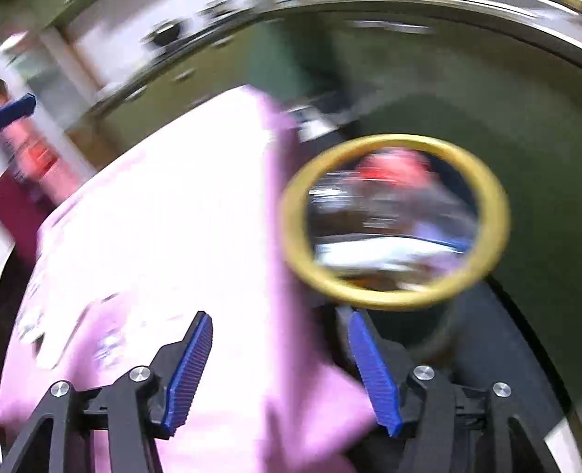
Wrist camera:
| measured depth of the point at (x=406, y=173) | 28 cm |
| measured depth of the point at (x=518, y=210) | 50 cm |
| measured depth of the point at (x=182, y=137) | 45 cm |
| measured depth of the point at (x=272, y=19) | 137 cm |
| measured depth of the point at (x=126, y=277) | 29 cm |
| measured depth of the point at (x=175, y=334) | 21 cm |
